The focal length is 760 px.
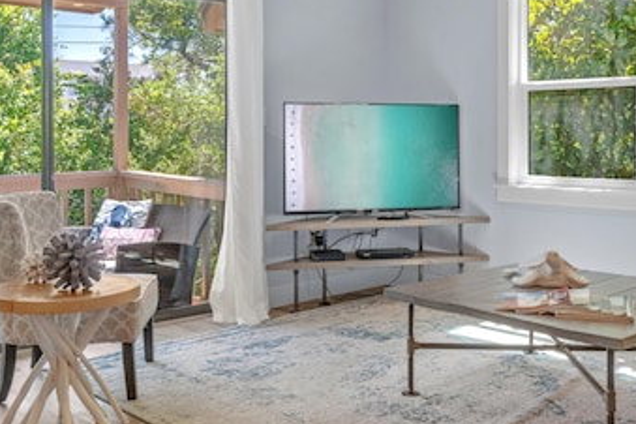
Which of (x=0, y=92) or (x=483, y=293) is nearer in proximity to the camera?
(x=483, y=293)

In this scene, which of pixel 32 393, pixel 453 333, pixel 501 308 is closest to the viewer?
pixel 501 308

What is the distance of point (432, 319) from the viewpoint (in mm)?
4702

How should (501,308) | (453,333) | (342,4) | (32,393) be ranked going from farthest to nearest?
(342,4) → (453,333) → (32,393) → (501,308)

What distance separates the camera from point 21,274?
3.25 meters

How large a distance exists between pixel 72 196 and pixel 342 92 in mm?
2093

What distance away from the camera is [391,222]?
5.03 meters

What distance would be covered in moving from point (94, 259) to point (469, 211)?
10.1 feet

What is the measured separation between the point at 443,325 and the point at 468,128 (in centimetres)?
151

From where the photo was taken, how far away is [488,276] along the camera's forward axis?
356 centimetres

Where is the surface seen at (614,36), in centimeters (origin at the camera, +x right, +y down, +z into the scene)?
(183, -108, 456)

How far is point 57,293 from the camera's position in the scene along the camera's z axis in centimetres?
289

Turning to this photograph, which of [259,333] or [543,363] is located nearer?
[543,363]

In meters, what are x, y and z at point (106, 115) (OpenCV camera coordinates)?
(-1.24, -0.57, 4.51)

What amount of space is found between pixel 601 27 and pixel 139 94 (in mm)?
2882

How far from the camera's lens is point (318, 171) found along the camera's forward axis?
16.5ft

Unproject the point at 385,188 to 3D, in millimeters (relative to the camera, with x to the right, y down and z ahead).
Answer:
(459, -161, 5143)

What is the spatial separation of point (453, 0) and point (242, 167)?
6.36 feet

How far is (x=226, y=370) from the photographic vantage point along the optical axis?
3.85m

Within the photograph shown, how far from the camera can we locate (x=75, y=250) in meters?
2.87

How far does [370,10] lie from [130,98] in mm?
2049

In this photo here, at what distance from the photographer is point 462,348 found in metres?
3.35
